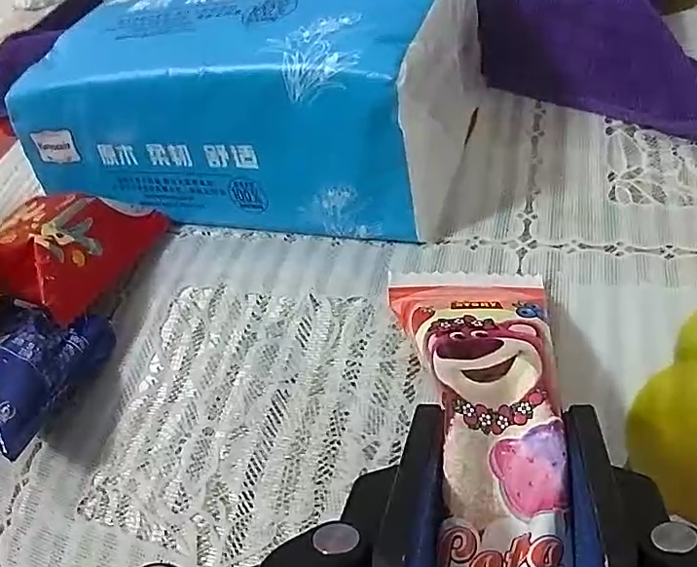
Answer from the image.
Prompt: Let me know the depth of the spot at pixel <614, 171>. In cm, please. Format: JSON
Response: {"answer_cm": 17.3}

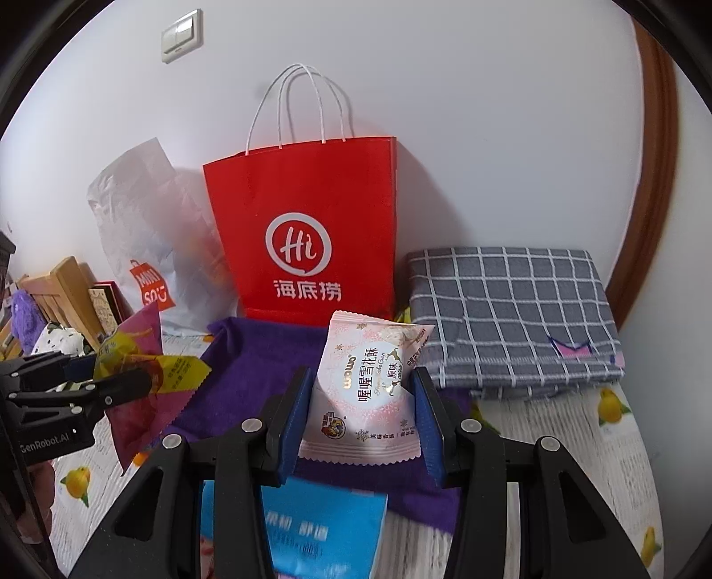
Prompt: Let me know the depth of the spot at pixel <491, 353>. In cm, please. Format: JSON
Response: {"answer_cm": 29.7}

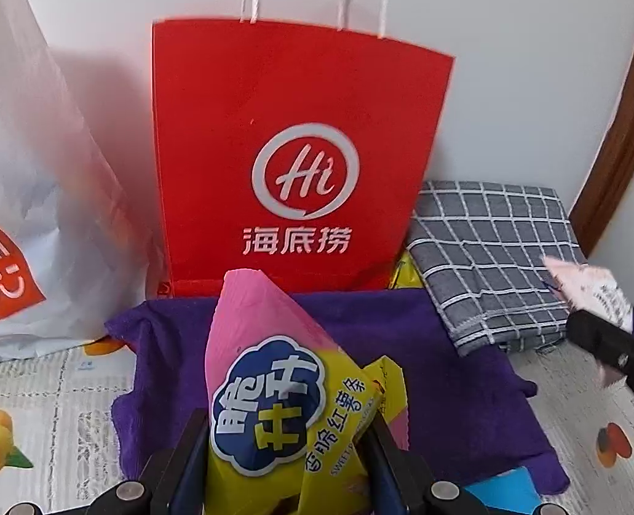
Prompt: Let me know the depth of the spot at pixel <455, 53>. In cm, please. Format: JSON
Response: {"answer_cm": 37.3}

